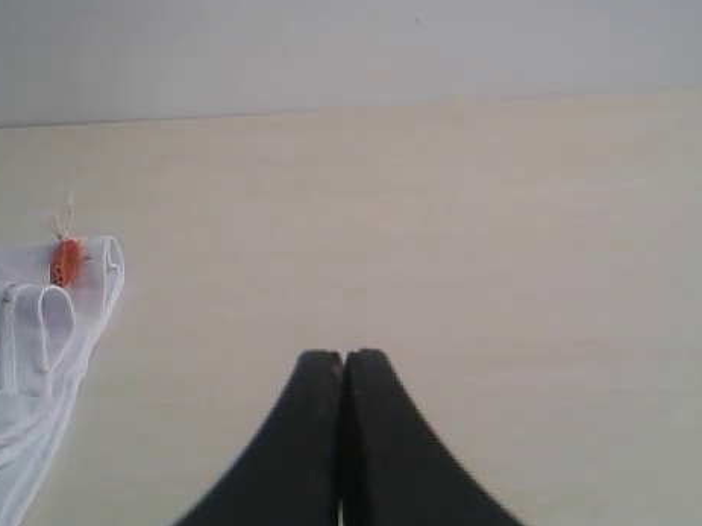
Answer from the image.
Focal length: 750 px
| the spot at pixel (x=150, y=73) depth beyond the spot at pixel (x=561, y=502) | 0.275 metres. |
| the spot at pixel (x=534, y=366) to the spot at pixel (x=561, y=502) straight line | 0.077 metres. |
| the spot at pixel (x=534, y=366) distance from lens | 0.379 metres. |
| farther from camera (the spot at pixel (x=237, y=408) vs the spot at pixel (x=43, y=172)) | The spot at pixel (x=43, y=172). |
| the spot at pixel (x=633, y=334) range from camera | 0.394 metres. |
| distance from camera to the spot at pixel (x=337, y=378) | 0.106 metres. |
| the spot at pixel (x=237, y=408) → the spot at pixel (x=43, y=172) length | 0.293 metres. |
